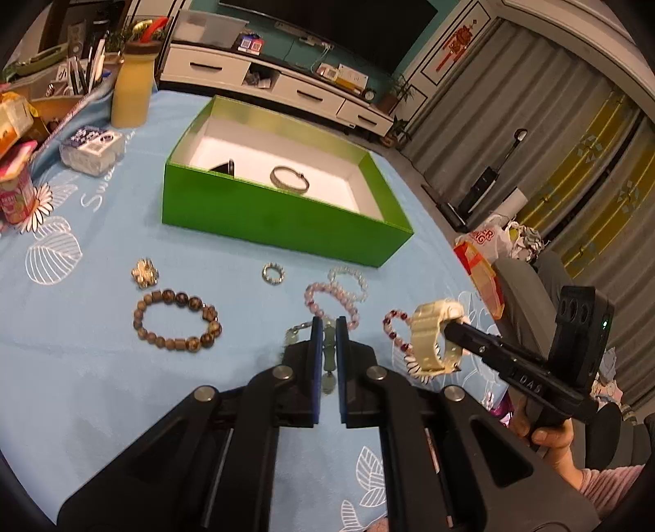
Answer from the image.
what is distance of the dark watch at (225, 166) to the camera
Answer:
268 mm.
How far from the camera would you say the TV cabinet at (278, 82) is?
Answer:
1485 mm.
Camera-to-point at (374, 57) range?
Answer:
1690 mm.
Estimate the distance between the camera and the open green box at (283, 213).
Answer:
232 mm.
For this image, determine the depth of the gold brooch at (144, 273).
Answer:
163 mm.
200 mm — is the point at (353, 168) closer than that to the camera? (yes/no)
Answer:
No.
